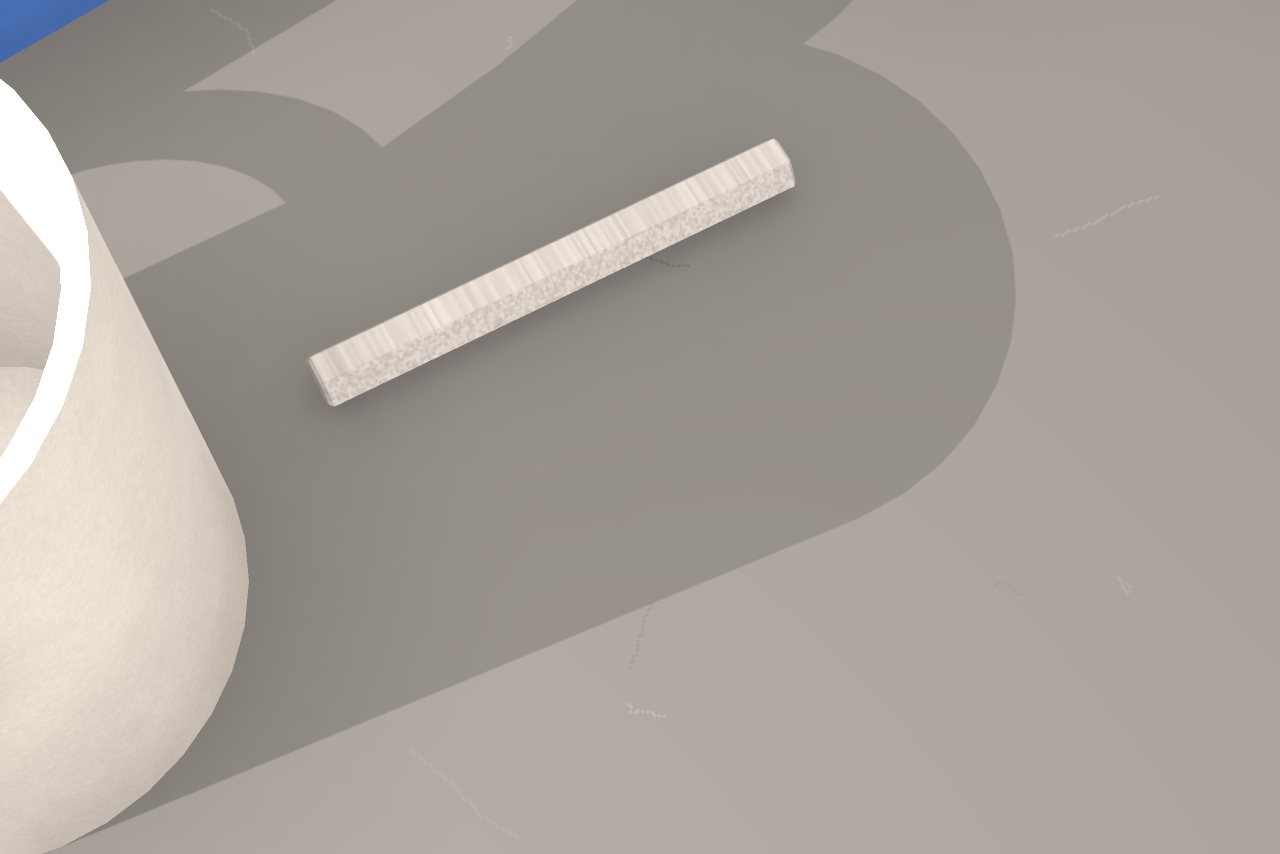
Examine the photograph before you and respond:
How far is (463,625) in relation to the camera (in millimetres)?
275

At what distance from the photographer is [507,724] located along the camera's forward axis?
0.27 meters

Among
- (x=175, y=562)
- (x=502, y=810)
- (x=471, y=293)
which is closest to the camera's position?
(x=175, y=562)

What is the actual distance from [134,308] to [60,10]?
0.359ft

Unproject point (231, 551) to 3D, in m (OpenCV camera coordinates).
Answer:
(-0.056, 0.017, 0.265)

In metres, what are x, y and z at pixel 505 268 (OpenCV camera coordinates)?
(-0.020, -0.024, 0.289)

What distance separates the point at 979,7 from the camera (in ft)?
1.04

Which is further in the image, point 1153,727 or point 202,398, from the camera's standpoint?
point 202,398

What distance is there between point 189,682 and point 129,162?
9.3cm

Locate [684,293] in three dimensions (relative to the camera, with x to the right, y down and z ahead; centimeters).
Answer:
(0.7, -2.0, 29.6)

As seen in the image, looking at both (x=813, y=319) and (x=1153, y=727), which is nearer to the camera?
(x=1153, y=727)

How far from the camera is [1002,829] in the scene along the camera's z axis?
0.26 metres

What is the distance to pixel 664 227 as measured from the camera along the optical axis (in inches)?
11.54

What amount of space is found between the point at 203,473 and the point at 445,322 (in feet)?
0.16

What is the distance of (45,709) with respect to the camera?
0.22 metres

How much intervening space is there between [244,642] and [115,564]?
5.7 cm

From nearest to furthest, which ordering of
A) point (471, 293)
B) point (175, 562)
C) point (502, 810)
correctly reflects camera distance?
point (175, 562) < point (502, 810) < point (471, 293)

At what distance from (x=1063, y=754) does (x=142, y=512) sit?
128mm

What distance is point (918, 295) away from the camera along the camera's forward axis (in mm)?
296

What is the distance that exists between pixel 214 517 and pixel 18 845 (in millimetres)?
50

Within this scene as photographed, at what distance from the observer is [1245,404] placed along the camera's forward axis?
28.9 centimetres

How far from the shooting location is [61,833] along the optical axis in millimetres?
258
